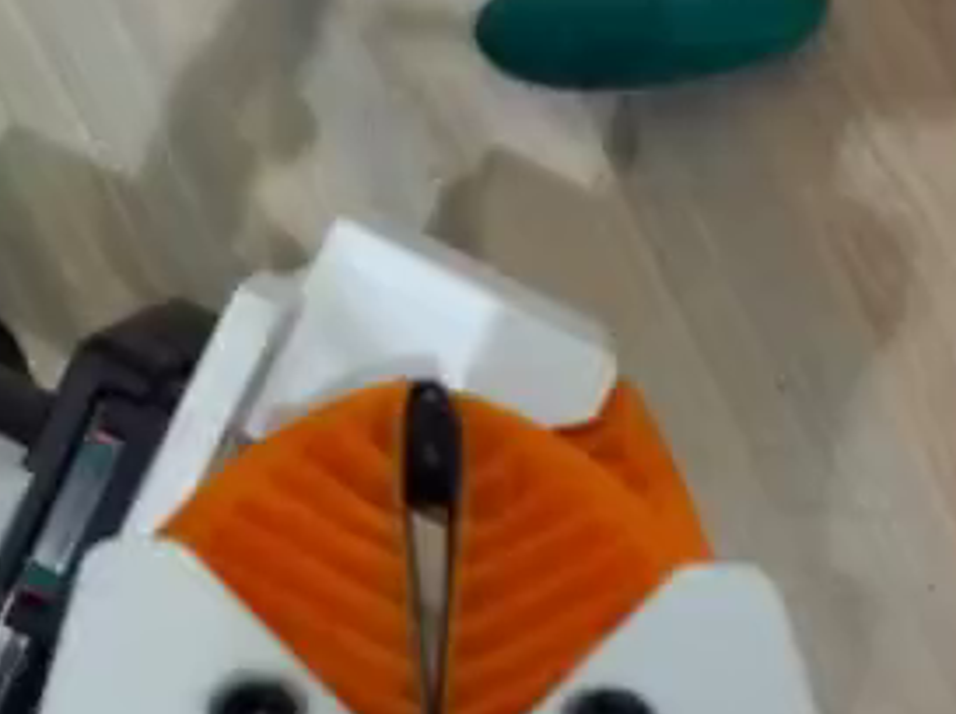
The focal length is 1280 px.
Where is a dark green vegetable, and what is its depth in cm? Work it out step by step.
Pixel: (653, 19)
Edge pixels: (474, 26), (824, 17)
Apparent size = sqrt((824 - 474)**2 + (26 - 17)**2) = 350 px
Actual size ~ 9.2 cm
Distance from the camera = focal length * actual size / apparent size = 1280 * 9.2 / 350 = 33.6 cm
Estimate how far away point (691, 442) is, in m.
0.383
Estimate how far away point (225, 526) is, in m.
0.145
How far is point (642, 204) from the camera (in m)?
0.368
